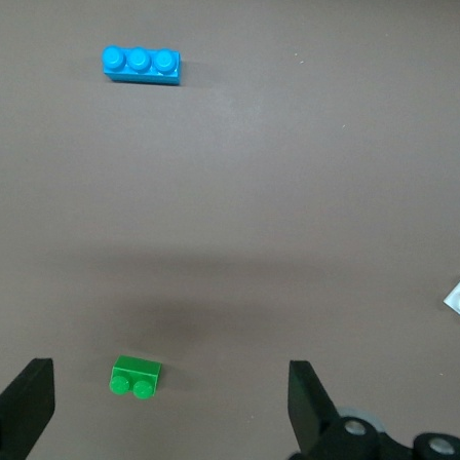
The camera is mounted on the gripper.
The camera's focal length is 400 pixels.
Is the green brick at (135,375)'s width bigger than 3 centimeters? (Y/N)
Y
How long do you think the green brick at (135,375) is (centimetres)?
It's about 6.3 centimeters long.
Judging from the image, how far is the green brick at (135,375) from the blue brick at (139,65) (centimetres)?
Just about 40.5 centimeters.
How far back from the lens is the green brick at (135,375) (centimetres)?
The green brick at (135,375) sits about 53.9 centimeters away.
What's the physical length of the blue brick at (139,65) (centimetres)?
9.5 centimeters.
